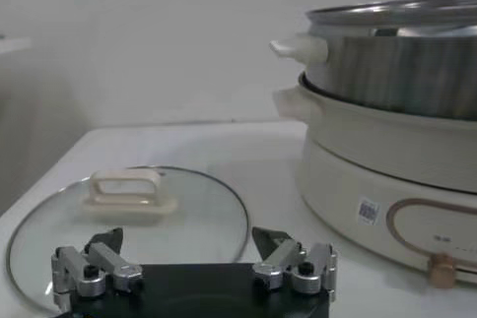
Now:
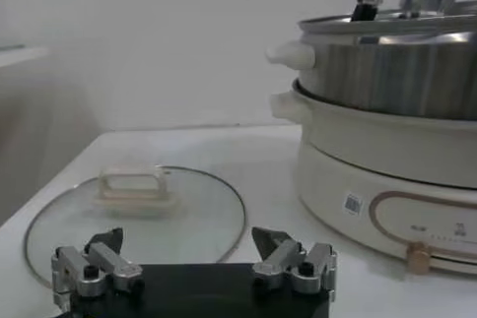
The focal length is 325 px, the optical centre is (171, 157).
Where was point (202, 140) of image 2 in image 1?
[196, 137]
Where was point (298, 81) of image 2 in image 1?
[304, 76]
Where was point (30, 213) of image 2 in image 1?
[13, 219]
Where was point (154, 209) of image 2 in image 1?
[149, 214]
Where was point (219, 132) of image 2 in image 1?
[213, 129]
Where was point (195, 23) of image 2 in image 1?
[189, 13]
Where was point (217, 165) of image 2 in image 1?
[214, 165]
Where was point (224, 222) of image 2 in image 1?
[225, 229]
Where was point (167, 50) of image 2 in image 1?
[158, 43]
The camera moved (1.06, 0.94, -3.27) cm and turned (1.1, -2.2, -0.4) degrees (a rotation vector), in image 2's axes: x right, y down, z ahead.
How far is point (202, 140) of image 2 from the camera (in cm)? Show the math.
Same point in image 1: (196, 137)
Lens distortion: small
With the camera's turn undone = (196, 137) rotated by (-1.1, 2.2, 0.4) degrees = (209, 143)
Disparity in x = 209 - 202 = 7 px, too small to triangulate
Depth ≈ 67.3 cm
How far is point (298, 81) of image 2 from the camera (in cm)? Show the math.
Same point in image 1: (304, 76)
Lens distortion: small
With the camera's turn undone = (304, 76) rotated by (-1.1, 2.2, 0.4) degrees = (319, 82)
Disparity in x = 319 - 298 = 21 px
Pixels from centre = 319 - 171 = 148 px
Depth = (focal length × move right - pixels from centre × move ahead) / disparity = (325 × 1.06 - 148 × (-3.27)) / 21 = (344.5 - (-483.96)) / 21 = 828.46 / 21 = 39.5 cm
